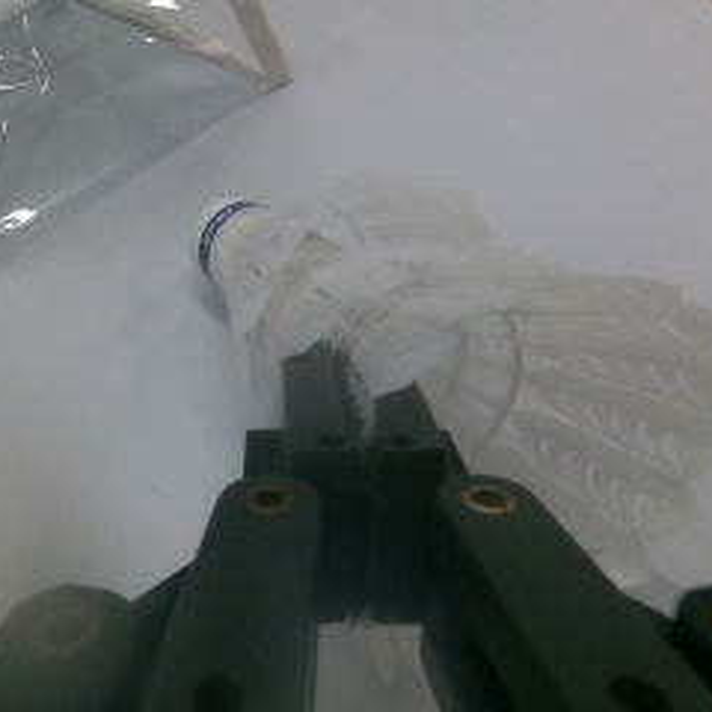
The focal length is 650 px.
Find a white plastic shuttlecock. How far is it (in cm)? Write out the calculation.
Pixel: (568, 366)
Opposite edges: (209, 212), (706, 465)
Apparent span = √((706 − 209)² + (465 − 212)²) = 558 px
True span ≈ 13.1 cm
Distance = focal length × true span / apparent span = 650 × 13.1 / 558 = 15.3 cm
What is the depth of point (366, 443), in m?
0.084
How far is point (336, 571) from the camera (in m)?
0.078
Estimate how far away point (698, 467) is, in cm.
11.5
